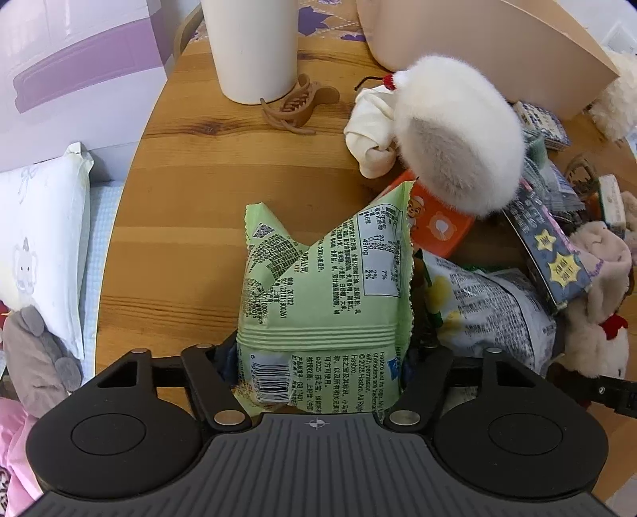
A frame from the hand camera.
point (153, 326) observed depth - 5.7 in
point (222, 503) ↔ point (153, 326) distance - 5.3 in
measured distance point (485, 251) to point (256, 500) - 7.6 in
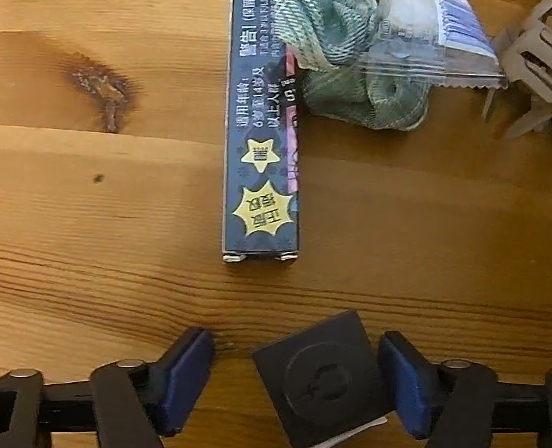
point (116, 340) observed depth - 6.1 in
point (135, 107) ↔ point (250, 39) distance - 2.0 in
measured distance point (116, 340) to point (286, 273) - 2.4 in
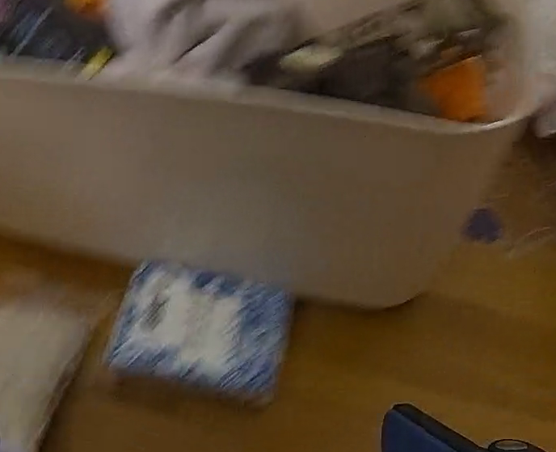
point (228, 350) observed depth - 8.5 in
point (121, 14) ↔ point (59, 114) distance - 2.7 in
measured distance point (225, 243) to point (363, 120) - 3.3 in
